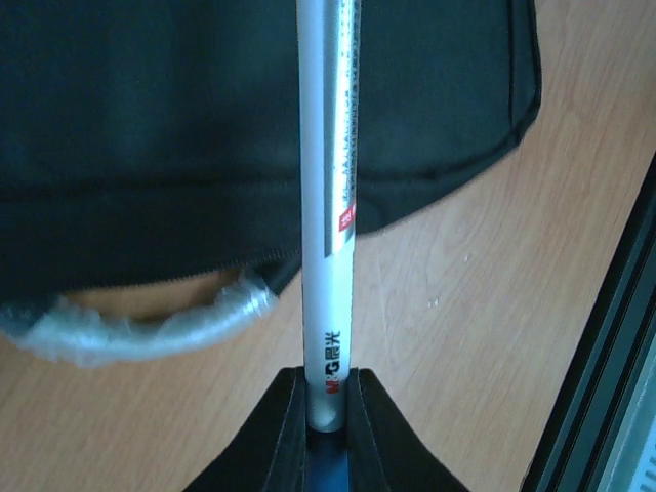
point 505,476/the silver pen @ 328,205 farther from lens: Point 505,476.
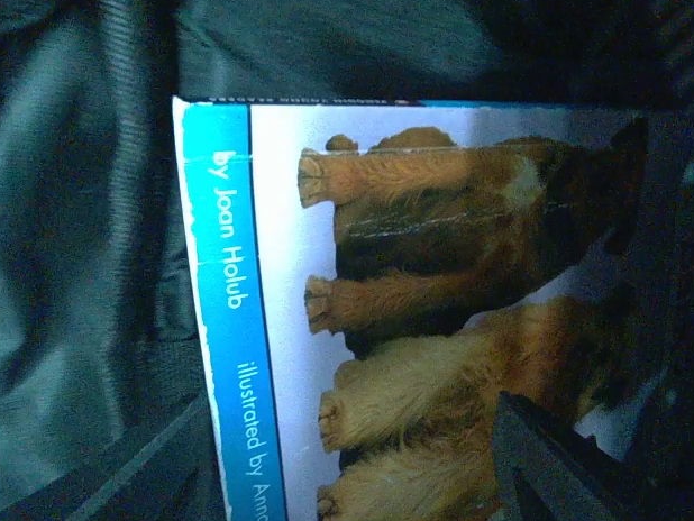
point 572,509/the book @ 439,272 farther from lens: The book @ 439,272.
